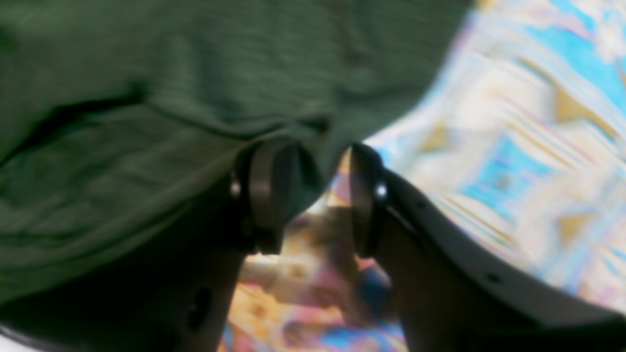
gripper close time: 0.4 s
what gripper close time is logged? The logged gripper close time is 0.4 s.
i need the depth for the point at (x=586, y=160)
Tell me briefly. Estimated at 10.9 centimeters.
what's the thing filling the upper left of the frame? a crumpled dark green cloth
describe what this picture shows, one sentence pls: A close, blurry view of two black gripper fingers over a crumpled dark green cloth lying on a colorful printed fabric.
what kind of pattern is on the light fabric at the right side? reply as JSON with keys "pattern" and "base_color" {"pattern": "multicolored print", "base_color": "white"}
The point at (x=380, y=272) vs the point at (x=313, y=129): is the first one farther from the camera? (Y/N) Y
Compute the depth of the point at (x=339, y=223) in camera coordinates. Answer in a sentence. The camera is 12.5 centimeters from the point at (x=339, y=223).
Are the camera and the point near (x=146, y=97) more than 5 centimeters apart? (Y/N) Y
